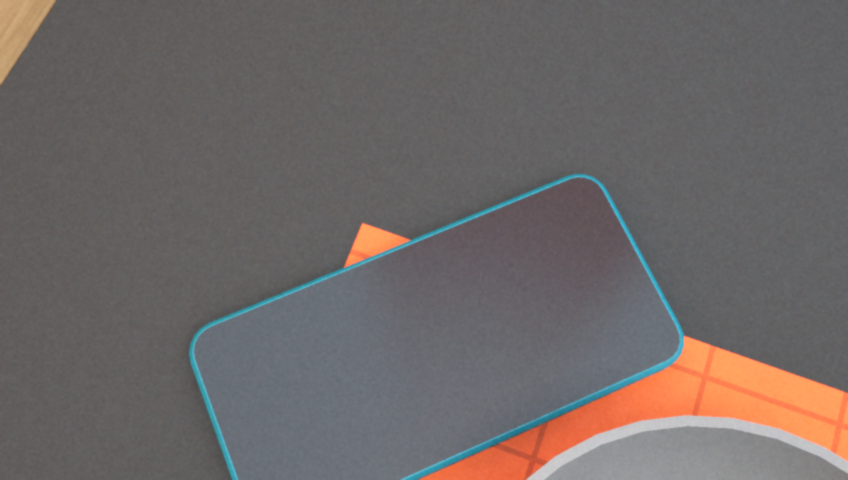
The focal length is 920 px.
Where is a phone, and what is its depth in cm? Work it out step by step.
Location: (438, 344)
Edge pixels: (218, 440), (646, 264)
Span in the image = √((646 - 218)² + (440 - 264)²) = 463 px
True span ≈ 15.9 cm
Distance from the camera = focal length · true span / span in the image = 920 · 15.9 / 463 = 31.6 cm
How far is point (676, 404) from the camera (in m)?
0.32
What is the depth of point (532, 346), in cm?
31.6
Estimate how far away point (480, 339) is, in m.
0.32
